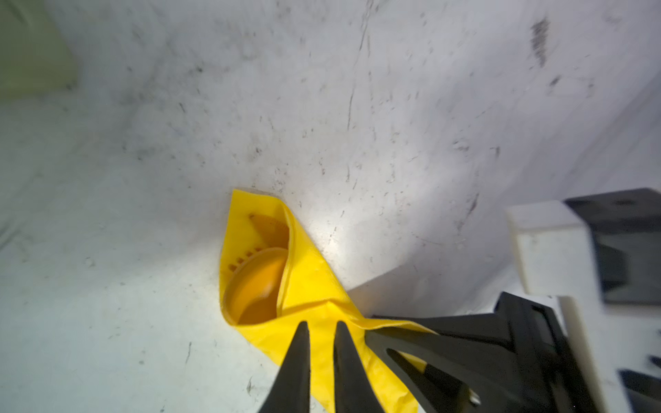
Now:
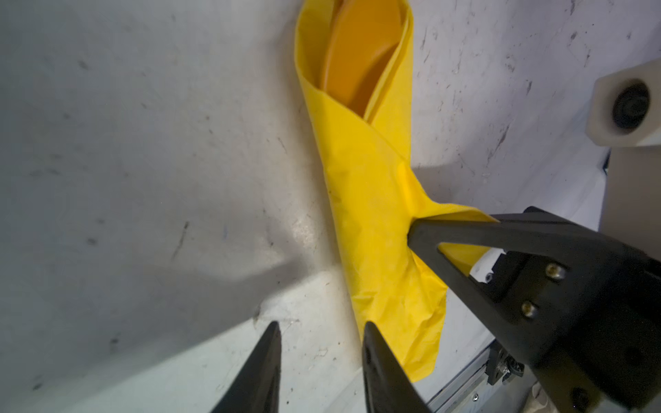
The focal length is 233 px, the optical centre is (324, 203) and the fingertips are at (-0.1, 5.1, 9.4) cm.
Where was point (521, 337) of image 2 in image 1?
out of view
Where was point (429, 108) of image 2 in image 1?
[368, 217]
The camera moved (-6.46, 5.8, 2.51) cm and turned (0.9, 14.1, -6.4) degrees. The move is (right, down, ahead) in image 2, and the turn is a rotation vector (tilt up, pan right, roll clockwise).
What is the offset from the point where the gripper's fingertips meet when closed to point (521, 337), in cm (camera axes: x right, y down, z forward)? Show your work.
Match in image 1: out of view, so can't triangulate
Depth: about 11.2 cm
Right of the camera: about 9.6 cm
Down from the camera: about 6.1 cm
Offset = (right, down, depth) - fingertips = (9.6, 6.1, 11.2) - (-0.1, 5.1, 9.4) = (9.7, 1.0, 1.8) cm
Would the fingertips close on that exact spot? no
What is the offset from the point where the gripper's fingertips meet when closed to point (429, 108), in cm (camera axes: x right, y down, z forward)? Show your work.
Match in image 1: (368, 217)
Lens distortion: small
Without the rotation = (368, 217) rotated by (-0.9, -14.1, 6.4) degrees = (308, 222)
Parallax in x = 308 - 429 = -121 px
Pixels from centre = 308 - 324 = -16 px
Depth = (focal length * move right - pixels from centre * move ahead) / parallax = (233 * (-6.46) - (-16) * 2.51) / (-121) = (-1505.18 - (-40.16)) / (-121) = -1465.02 / (-121) = 12.1 cm
Right of the camera: about 5.5 cm
Down from the camera: about -4.6 cm
Offset = (right, down, depth) - fingertips = (5.5, -4.6, 12.1) - (-0.1, 5.1, 9.4) = (5.6, -9.7, 2.7) cm
Would the fingertips close on that exact spot? no
